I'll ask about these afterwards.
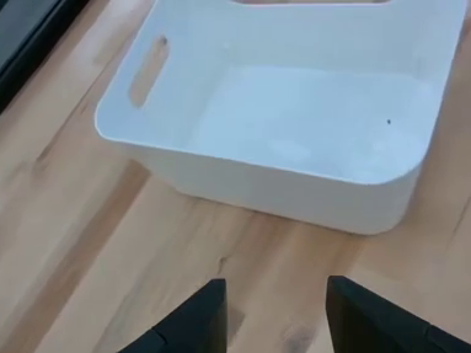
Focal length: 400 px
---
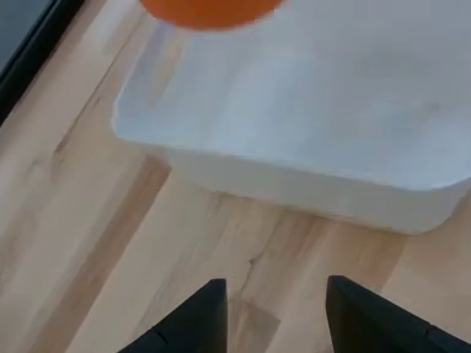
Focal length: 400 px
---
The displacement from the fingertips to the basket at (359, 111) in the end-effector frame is 7.3 cm to the right, 3.6 cm up and 19.0 cm forward.
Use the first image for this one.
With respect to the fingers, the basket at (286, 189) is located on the right.
